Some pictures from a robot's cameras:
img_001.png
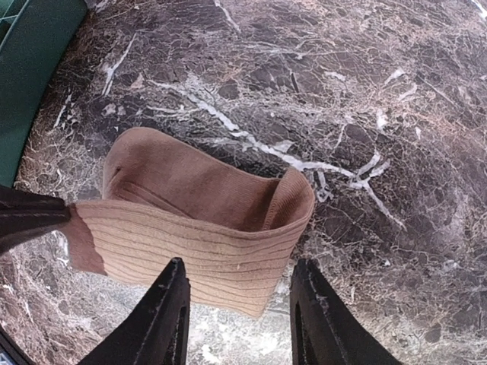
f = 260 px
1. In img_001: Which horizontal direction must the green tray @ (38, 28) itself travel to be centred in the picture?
right
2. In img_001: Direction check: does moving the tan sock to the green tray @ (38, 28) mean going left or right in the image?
left
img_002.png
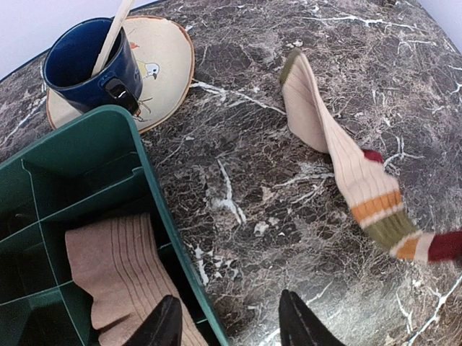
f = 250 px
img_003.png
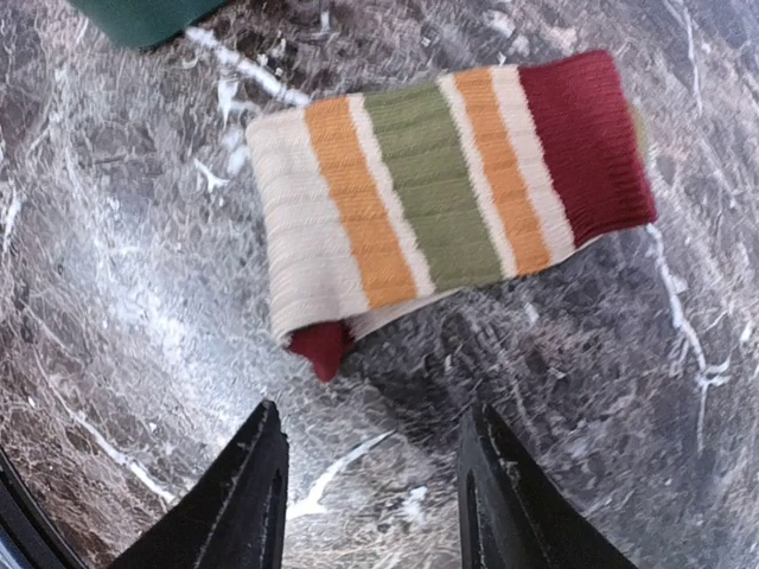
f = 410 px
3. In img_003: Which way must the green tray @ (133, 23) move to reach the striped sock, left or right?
right
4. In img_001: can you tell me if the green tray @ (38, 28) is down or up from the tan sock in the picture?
up
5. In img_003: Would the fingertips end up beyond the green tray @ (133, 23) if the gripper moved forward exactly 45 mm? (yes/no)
no
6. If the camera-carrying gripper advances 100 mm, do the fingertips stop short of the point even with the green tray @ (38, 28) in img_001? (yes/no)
yes
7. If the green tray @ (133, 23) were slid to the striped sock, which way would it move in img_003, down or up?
down
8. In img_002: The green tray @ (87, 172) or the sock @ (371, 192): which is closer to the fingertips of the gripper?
the sock
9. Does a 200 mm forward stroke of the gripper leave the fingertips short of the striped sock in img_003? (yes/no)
no
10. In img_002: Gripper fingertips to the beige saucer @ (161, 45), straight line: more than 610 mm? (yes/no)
no
